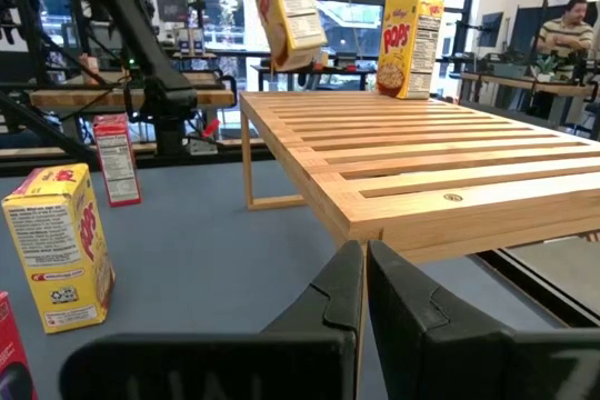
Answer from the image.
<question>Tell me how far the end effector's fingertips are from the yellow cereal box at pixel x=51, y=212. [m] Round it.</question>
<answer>0.27 m</answer>
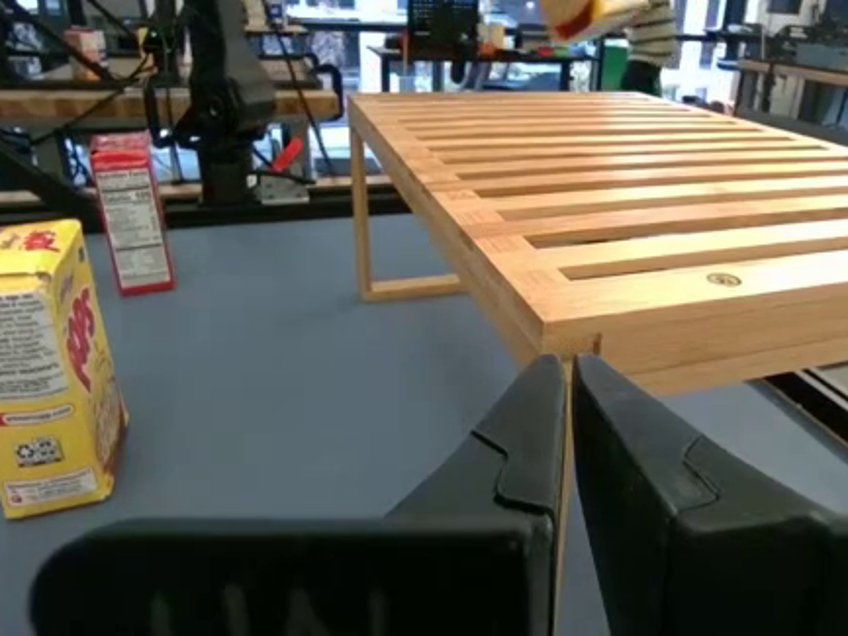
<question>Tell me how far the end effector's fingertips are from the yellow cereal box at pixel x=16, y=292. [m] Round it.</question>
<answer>0.26 m</answer>
